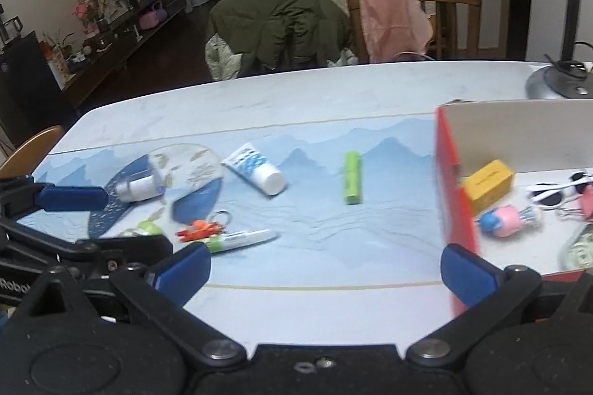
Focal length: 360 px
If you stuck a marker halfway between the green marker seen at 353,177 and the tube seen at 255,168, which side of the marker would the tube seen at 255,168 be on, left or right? Left
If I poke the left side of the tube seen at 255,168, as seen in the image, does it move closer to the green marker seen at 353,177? Yes
